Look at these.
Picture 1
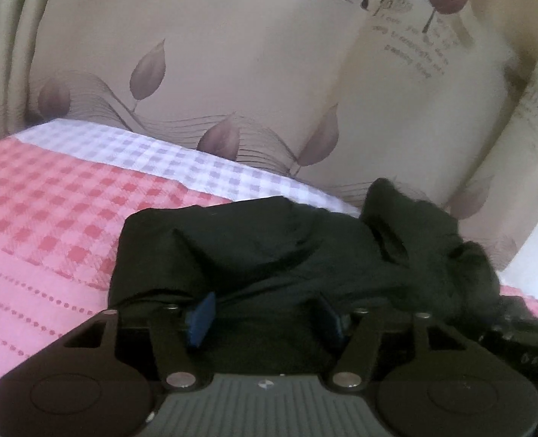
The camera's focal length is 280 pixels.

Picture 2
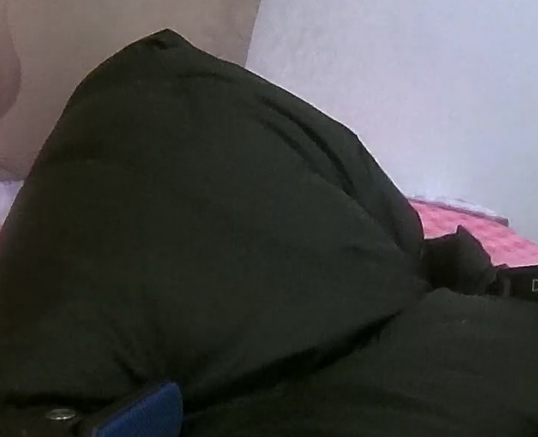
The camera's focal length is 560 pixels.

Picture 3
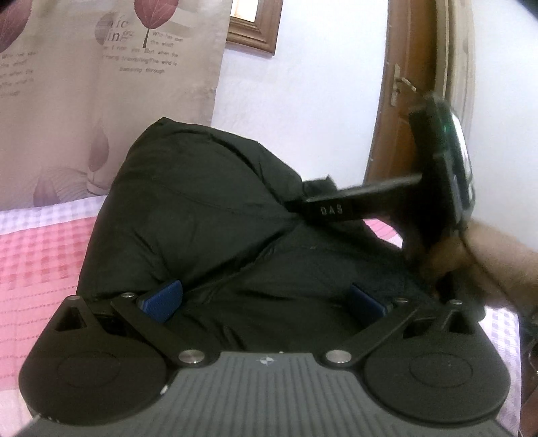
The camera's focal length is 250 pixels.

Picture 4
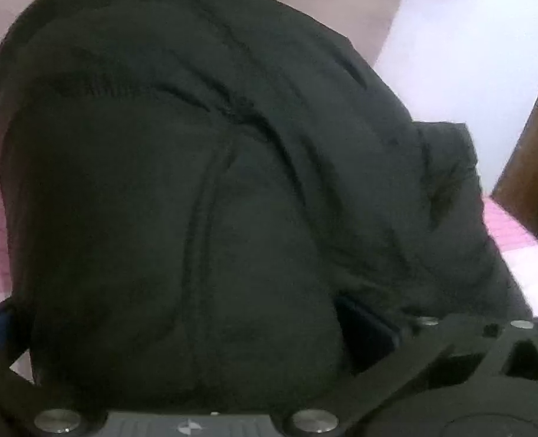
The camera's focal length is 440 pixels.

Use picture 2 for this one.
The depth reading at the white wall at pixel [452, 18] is 597 mm.
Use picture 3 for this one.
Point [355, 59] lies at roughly 616 mm from the camera.
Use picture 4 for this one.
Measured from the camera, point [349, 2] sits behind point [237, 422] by 521 mm.
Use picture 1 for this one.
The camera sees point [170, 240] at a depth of 140 mm.
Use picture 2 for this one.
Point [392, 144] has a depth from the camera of 625 mm.
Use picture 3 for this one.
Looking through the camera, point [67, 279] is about 226 mm away.
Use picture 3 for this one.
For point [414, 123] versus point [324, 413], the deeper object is point [414, 123].
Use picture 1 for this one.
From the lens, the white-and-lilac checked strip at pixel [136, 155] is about 308 mm away.
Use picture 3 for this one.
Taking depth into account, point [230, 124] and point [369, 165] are 583 mm apart.
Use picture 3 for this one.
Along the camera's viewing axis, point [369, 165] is 861 mm out.
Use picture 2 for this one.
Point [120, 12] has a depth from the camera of 418 mm.
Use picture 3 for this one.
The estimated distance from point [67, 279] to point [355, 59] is 866 mm.
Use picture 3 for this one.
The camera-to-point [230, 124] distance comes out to 503 mm.
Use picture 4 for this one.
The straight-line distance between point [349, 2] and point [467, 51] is 356 mm.
